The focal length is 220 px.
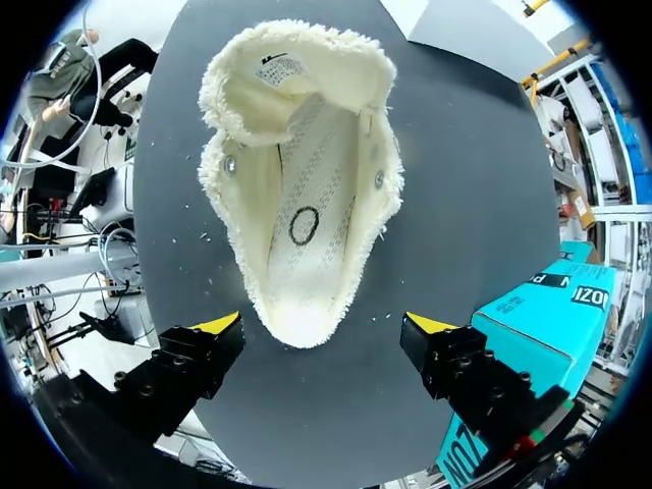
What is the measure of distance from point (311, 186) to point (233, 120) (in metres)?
0.105

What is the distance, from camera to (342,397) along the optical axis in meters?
0.198

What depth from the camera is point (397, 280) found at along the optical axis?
0.197m

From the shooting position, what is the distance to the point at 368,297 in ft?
0.641

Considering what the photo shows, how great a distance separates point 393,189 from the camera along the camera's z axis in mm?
93

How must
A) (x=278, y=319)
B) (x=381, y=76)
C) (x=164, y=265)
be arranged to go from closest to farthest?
(x=381, y=76) → (x=278, y=319) → (x=164, y=265)

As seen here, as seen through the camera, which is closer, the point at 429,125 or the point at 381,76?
the point at 381,76

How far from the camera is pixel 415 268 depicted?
0.198 metres

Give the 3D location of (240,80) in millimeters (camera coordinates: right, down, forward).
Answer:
(-40, -75, 72)

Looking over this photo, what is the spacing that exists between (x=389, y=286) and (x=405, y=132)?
0.159 metres

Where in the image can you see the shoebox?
(540, 307)

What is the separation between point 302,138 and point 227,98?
0.374 ft

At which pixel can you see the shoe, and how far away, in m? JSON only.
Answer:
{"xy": [307, 195], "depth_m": 0.177}

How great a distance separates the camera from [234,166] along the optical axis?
100mm

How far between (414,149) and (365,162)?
0.103 m

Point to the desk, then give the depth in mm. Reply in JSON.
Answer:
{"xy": [469, 183], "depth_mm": 200}

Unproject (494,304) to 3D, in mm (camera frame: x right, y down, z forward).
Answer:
(210, 77, 199)

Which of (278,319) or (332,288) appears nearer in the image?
(278,319)

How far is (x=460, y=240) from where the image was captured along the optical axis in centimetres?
20.2

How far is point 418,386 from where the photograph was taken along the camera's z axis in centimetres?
20.5
